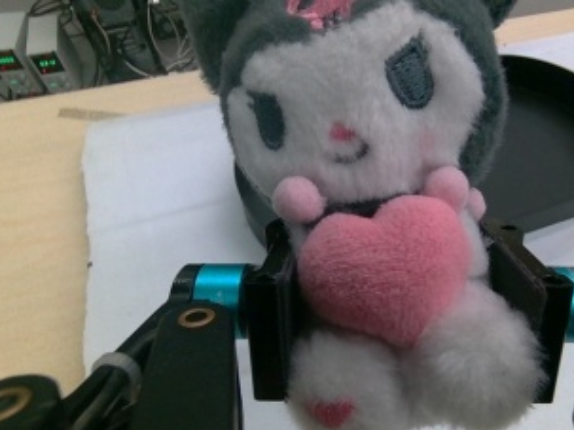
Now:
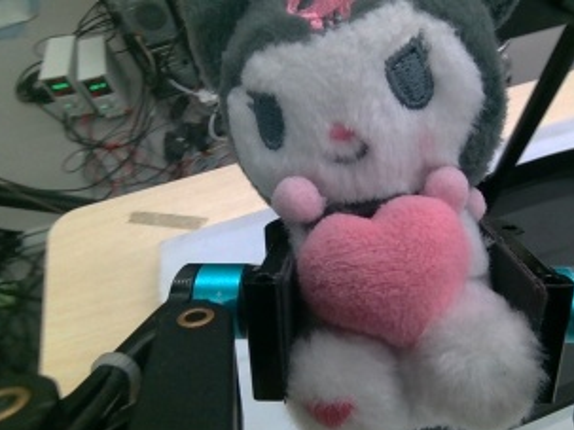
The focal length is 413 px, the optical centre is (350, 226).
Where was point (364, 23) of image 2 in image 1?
moved
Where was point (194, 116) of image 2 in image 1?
hidden
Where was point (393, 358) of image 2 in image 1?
moved
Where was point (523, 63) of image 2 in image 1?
hidden
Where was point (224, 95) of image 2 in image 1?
on the gripper
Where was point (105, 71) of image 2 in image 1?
[56, 47]
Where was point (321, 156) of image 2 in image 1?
moved
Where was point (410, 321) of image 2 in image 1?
moved
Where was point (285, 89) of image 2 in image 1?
moved
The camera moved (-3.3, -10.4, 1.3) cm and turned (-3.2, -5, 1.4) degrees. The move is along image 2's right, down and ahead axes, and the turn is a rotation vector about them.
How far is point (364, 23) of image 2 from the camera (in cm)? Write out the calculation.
Match in image 1: it moved, so can't triangulate
Estimated depth ≈ 6.1 cm
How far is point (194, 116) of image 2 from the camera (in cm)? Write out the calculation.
Match in image 1: hidden, so can't triangulate
Estimated depth ≈ 131.7 cm
